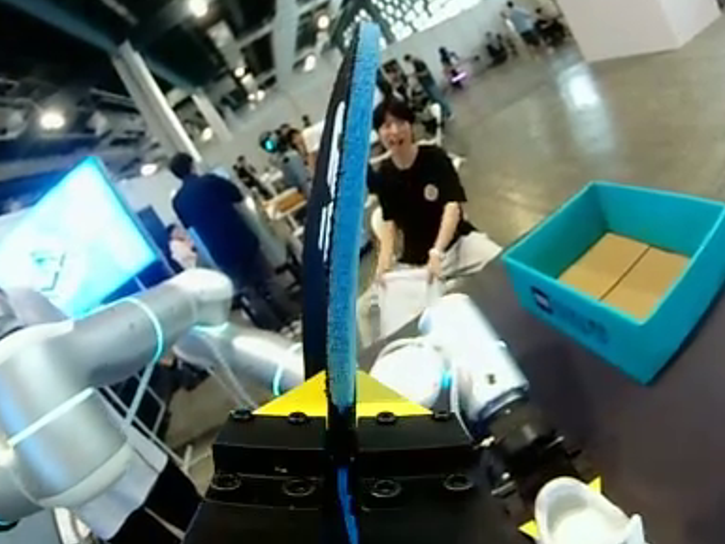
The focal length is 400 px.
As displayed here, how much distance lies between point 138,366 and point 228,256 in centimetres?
262.4

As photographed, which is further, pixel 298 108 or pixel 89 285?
pixel 298 108

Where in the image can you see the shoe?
(601, 537)

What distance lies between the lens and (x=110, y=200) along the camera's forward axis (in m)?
1.671

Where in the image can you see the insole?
(338,196)

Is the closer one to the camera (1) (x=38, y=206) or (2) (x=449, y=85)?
(1) (x=38, y=206)

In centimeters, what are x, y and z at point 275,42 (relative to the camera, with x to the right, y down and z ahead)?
(-158.9, -422.2, 631.9)

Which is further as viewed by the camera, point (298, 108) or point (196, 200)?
point (298, 108)

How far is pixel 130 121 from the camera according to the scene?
5.810 meters

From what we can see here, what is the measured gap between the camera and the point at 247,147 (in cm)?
662.3

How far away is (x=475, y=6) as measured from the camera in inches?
236.07

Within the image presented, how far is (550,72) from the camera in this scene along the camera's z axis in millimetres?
5590

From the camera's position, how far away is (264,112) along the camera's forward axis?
6.505m

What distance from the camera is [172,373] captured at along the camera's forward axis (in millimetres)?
3582

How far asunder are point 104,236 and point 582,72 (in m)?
6.475

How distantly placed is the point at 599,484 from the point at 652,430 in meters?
0.128

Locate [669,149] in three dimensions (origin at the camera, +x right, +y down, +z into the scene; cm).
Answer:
(231.7, -82.5, 220.5)

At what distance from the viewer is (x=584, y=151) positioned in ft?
9.940

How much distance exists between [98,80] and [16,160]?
2.021 m
